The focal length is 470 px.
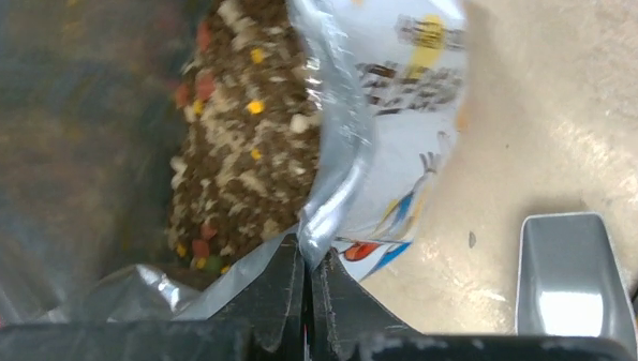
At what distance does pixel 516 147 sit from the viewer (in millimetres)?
385

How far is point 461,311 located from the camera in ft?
1.363

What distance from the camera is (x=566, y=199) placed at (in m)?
0.373

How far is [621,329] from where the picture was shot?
0.349 m

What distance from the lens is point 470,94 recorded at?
0.397 meters

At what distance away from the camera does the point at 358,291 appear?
9.7 centimetres

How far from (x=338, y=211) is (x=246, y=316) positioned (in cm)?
4.3

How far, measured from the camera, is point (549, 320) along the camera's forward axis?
0.385m

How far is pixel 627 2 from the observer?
345 mm

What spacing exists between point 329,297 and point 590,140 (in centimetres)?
34.5

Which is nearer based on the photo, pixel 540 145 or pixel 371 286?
pixel 540 145

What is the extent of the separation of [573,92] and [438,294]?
202 millimetres

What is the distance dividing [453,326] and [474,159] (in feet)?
0.499

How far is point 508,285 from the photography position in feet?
1.304

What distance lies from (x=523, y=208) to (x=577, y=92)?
3.91 inches

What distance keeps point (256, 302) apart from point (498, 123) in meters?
0.347

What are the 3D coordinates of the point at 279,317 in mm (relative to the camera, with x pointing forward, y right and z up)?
(82, -7, -24)

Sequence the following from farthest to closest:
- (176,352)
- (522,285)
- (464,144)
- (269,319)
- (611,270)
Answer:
(464,144), (522,285), (611,270), (269,319), (176,352)

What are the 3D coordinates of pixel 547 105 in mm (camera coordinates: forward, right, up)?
(373, 182, 60)

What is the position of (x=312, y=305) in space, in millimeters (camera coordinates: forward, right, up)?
(92, -1, -25)

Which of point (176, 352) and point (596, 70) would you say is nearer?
point (176, 352)

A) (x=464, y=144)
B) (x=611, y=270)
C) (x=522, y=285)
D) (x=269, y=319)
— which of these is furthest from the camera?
(x=464, y=144)

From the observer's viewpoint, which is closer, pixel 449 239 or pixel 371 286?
pixel 449 239
